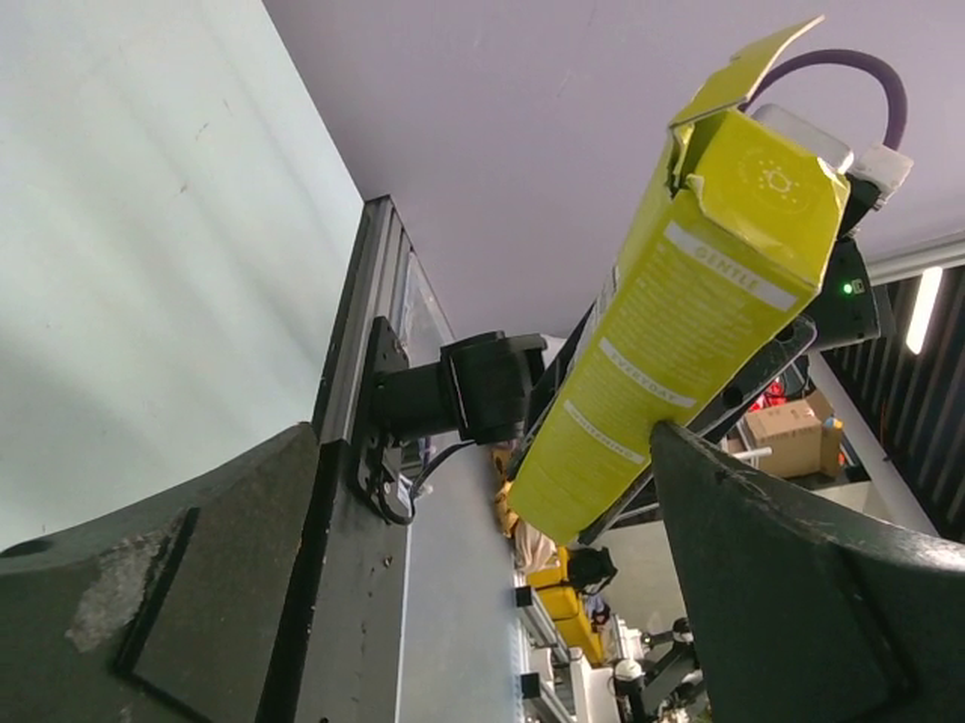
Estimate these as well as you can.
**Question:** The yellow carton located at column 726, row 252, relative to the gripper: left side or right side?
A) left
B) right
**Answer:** B

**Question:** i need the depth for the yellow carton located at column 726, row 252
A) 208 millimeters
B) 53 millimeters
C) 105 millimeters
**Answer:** C

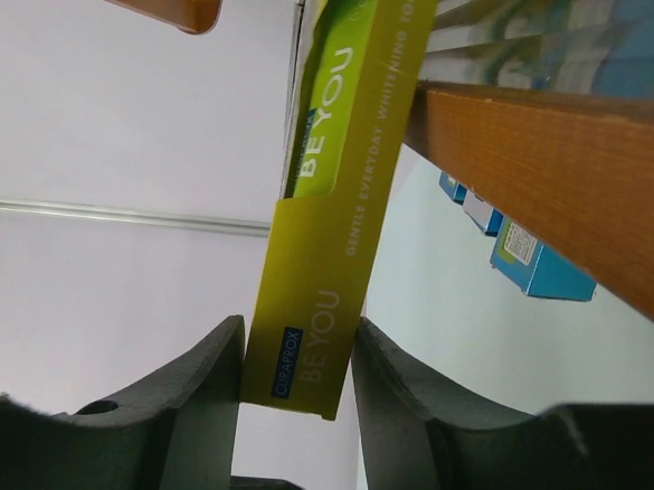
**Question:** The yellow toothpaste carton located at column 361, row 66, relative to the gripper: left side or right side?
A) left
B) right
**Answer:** B

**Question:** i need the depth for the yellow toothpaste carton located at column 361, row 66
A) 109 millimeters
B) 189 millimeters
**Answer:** A

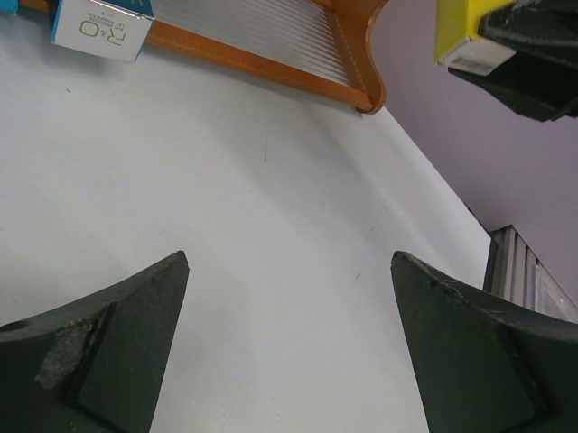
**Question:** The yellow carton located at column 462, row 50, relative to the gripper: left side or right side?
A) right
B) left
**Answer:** A

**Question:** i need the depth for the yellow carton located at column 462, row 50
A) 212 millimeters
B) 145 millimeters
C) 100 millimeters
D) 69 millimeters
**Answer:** A

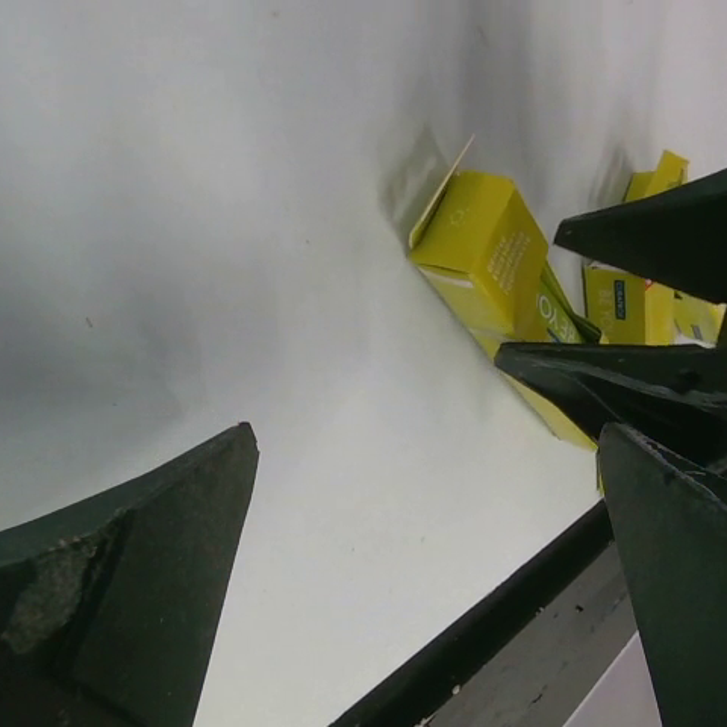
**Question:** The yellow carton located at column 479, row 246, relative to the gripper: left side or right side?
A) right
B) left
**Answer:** A

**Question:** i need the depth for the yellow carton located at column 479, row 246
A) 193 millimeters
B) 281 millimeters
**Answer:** A

